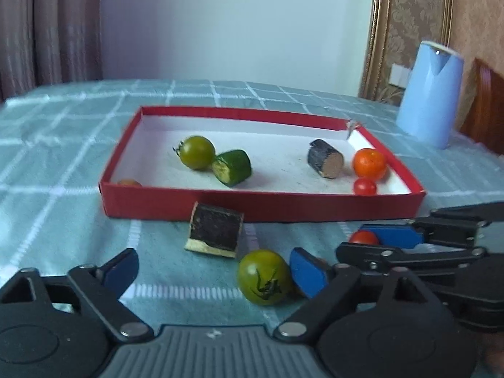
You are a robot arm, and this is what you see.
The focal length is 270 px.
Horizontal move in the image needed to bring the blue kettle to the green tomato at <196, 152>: left.
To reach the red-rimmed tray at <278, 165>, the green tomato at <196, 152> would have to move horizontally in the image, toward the right.
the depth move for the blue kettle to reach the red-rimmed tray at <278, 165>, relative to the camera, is closer
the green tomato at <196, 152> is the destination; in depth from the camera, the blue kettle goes closer
